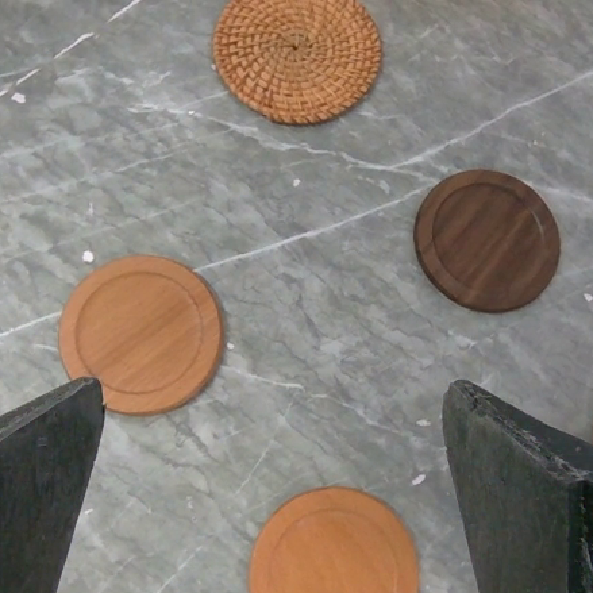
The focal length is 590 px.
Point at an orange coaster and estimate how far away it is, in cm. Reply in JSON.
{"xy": [332, 566], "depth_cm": 30.9}
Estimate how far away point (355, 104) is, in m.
0.370
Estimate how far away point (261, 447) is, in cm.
32.3
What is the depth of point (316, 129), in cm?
36.6
